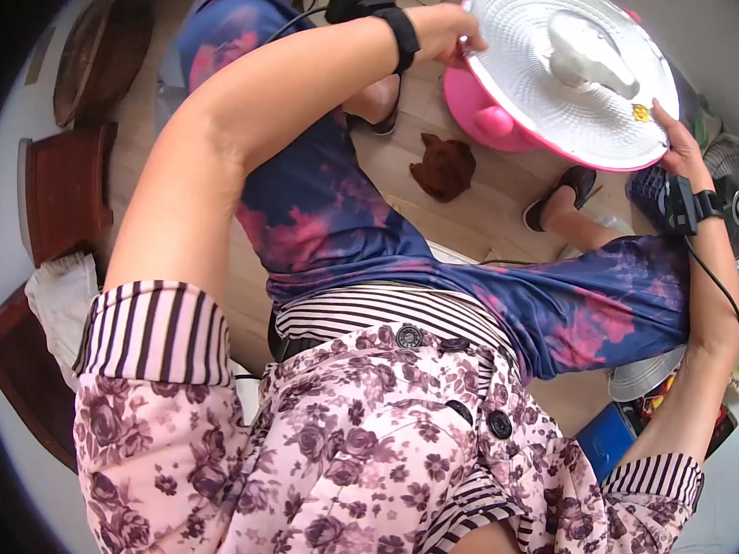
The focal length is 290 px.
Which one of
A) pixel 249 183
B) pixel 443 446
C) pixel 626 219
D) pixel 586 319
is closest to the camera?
pixel 443 446

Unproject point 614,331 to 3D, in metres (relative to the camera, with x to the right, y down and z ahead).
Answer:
(0.303, 0.071, 0.253)

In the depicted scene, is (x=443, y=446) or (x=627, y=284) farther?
(x=627, y=284)

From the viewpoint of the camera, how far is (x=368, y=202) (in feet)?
1.084

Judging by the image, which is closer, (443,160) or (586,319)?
(586,319)

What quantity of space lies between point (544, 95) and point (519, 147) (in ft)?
0.926

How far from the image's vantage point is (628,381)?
51.3cm

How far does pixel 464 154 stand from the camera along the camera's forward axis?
0.547m

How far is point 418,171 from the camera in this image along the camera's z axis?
60.7 cm

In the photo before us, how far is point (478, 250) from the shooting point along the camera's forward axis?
2.220ft

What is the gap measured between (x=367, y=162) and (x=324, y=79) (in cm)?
46.0

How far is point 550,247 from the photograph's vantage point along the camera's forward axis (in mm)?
620

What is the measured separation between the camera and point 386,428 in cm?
13.2

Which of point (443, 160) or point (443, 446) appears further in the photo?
point (443, 160)

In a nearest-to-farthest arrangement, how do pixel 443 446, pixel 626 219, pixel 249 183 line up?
1. pixel 443 446
2. pixel 249 183
3. pixel 626 219

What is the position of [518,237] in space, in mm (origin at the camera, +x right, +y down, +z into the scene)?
(364, -99, 630)

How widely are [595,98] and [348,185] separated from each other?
1.261 ft

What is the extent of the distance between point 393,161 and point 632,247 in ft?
1.702

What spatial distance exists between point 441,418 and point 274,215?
0.228m

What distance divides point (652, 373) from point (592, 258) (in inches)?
22.74

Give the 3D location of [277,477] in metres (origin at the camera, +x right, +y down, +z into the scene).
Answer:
(-0.042, 0.084, 0.093)

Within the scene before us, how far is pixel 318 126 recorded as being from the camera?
0.258 meters

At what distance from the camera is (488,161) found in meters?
0.570
